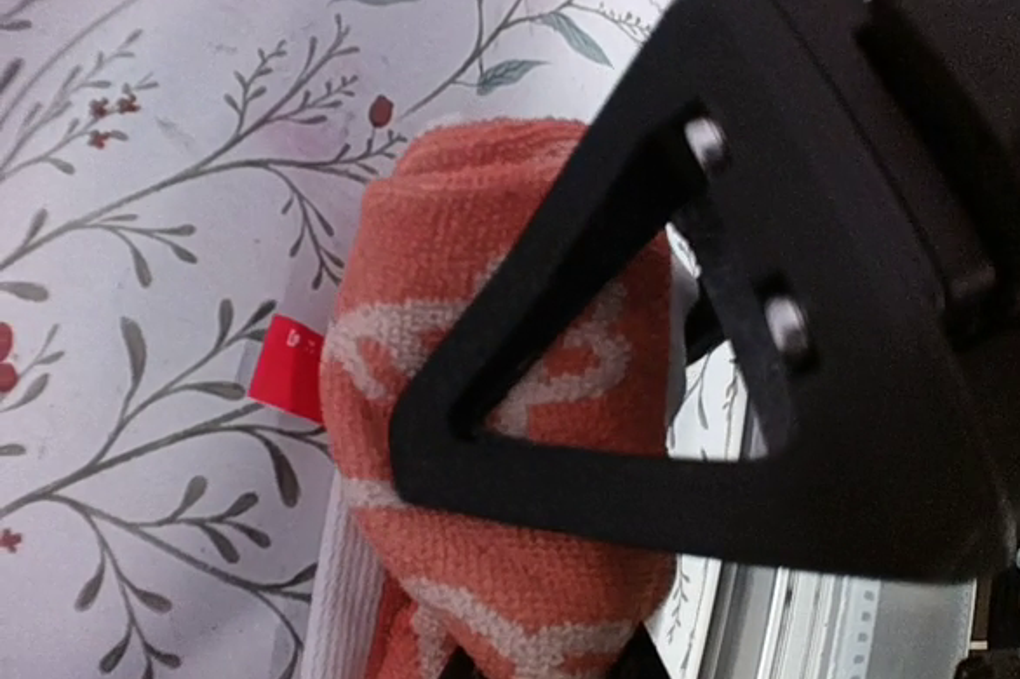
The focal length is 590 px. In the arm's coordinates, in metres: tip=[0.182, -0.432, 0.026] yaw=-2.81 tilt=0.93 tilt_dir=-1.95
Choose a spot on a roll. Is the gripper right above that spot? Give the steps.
Roll: at (507, 611)
Where the gripper would land: (469, 611)
Error right in the image ≈ -0.021 m, after correcting for the viewing angle (in raw pixels, the point is right of the landing spot)
Error up in the image ≈ 0.012 m
Image right, in the arm's axes = (cos(yaw), sin(yaw)) = (cos(-2.81), sin(-2.81)) = (-0.946, -0.326)
Image up, in the arm's axes = (-sin(yaw), cos(yaw)) = (0.326, -0.946)
Move = error right · image right + error up · image up = -0.021 · (-0.946, -0.326) + 0.012 · (0.326, -0.946) = (0.024, -0.005) m
New position = tip + move = (0.182, -0.432) + (0.024, -0.005) = (0.206, -0.437) m
Length of the move = √(0.024² + (-0.005)²) = 0.025 m
Lined up (within 0.02 m)? 0.025 ≥ 0.02, so no
